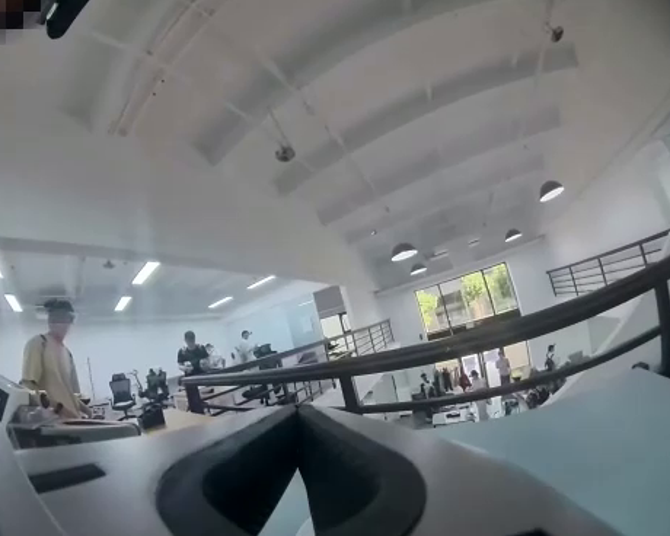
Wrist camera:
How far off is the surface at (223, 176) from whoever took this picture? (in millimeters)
2646
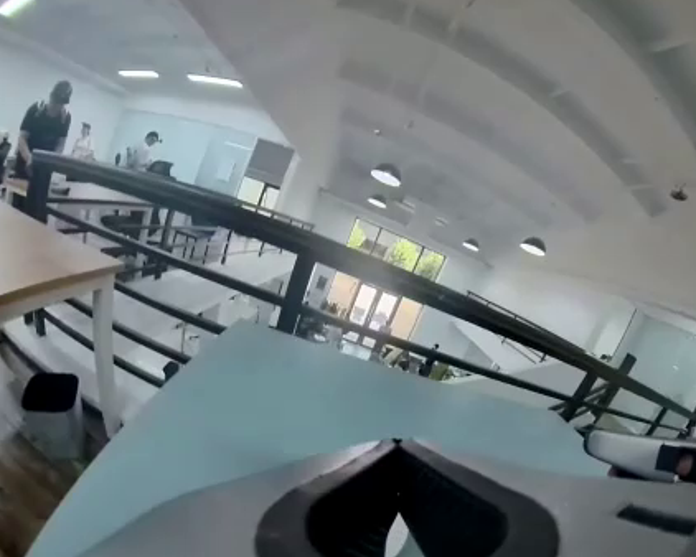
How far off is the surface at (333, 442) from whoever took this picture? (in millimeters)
336
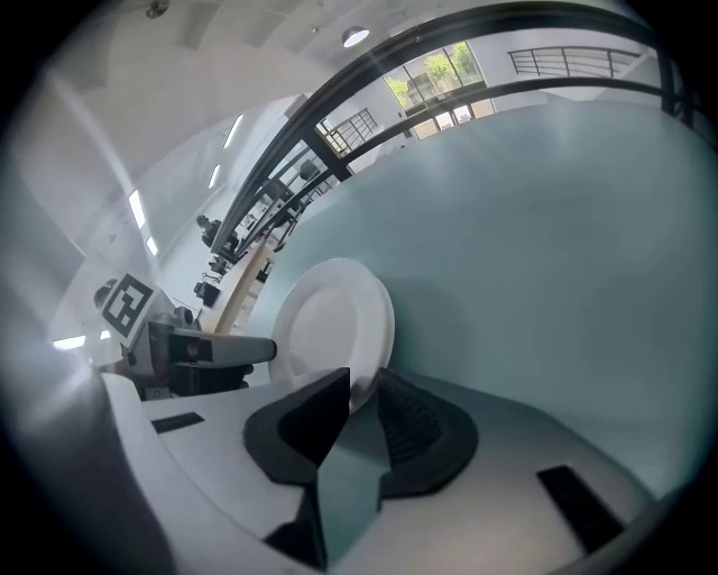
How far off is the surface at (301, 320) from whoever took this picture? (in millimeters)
165
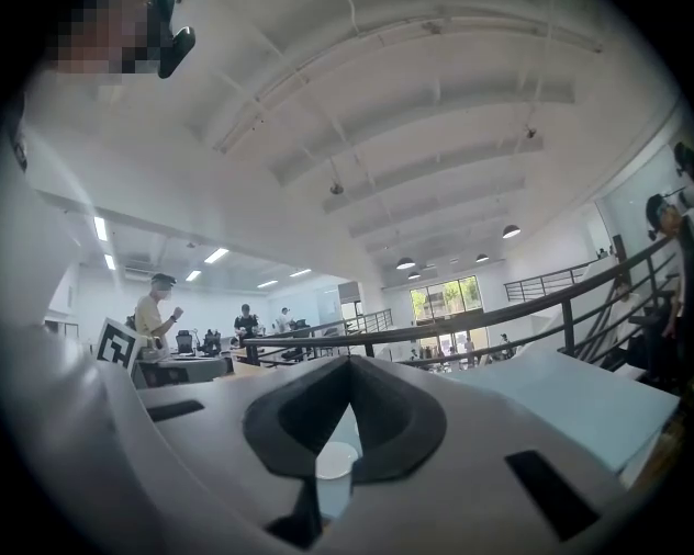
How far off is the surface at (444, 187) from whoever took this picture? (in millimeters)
3366
